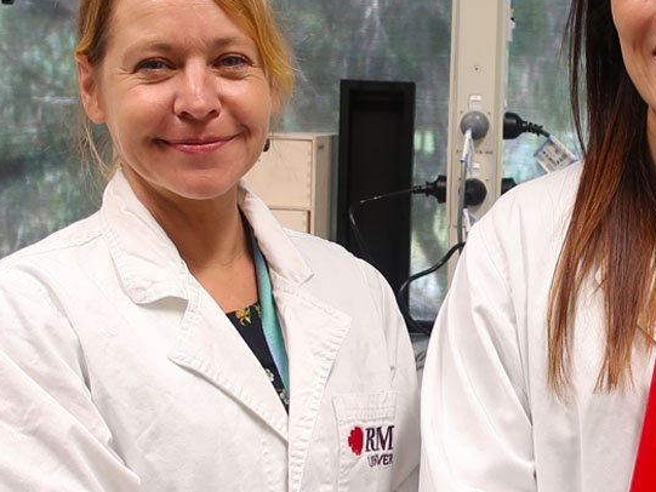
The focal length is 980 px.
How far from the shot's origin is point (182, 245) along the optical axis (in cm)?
122

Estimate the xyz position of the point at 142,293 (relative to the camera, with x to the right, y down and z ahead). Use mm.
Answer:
(-199, 52, 1129)

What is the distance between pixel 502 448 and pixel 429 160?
1.46 meters

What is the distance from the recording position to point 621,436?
1.01 meters

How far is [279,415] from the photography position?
3.70 ft

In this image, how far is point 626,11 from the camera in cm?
101

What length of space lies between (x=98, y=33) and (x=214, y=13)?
0.14 m

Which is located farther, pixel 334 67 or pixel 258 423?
pixel 334 67

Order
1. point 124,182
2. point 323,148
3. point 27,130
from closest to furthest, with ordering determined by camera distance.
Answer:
point 124,182, point 323,148, point 27,130

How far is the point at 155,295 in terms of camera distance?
1.13 metres

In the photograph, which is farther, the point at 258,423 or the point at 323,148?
the point at 323,148

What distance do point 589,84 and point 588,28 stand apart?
0.07 m

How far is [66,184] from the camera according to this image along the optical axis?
266 centimetres

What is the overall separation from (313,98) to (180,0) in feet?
4.47

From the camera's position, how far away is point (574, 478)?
104 centimetres

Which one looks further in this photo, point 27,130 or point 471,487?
point 27,130

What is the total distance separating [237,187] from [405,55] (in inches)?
48.2

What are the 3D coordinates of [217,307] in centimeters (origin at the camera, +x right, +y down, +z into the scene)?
(-12, 7, 117)

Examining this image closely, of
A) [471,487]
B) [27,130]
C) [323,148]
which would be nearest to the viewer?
[471,487]

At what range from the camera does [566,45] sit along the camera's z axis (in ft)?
3.99

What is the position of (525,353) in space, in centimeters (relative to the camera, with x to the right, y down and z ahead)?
(22, 12, 106)

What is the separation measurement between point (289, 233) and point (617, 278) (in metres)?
0.47

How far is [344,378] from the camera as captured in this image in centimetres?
118
